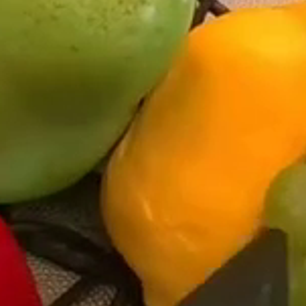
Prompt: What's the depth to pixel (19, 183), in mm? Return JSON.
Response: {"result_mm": 144}

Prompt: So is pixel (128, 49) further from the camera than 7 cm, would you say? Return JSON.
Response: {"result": true}

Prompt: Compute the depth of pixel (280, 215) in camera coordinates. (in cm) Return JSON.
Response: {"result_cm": 11.7}

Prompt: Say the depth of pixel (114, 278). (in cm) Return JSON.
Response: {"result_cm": 17.2}

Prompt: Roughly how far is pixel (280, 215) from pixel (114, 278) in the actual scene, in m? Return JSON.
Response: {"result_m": 0.066}

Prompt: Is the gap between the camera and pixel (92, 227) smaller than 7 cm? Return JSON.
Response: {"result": false}

